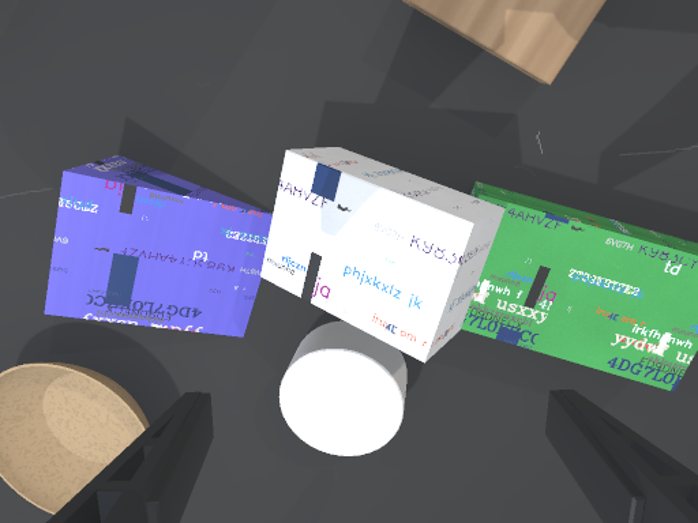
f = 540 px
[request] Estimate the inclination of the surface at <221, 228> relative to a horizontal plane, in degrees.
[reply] 26
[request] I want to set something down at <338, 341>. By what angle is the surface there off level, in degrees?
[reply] 90
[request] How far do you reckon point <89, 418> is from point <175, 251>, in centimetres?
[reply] 12
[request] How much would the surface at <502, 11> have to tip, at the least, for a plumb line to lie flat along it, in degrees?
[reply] 90
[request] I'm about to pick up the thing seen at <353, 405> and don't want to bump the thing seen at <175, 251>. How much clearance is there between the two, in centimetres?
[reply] 3
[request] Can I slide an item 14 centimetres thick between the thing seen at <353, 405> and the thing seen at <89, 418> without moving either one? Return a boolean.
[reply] false
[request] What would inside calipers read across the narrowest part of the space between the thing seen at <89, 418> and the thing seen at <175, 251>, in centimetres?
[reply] 3
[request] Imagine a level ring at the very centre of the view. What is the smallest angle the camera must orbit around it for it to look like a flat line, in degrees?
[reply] 68
